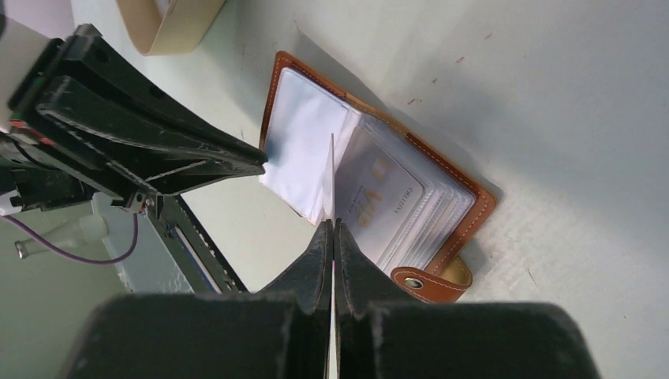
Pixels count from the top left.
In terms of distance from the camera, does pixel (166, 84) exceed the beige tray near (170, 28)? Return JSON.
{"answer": true}
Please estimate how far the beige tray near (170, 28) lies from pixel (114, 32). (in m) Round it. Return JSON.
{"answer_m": 0.27}
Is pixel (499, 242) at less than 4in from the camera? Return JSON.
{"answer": false}
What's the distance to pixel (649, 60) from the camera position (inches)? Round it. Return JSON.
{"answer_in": 4}
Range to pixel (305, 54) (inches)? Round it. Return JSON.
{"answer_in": 9}
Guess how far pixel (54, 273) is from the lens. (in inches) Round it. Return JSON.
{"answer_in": 44}
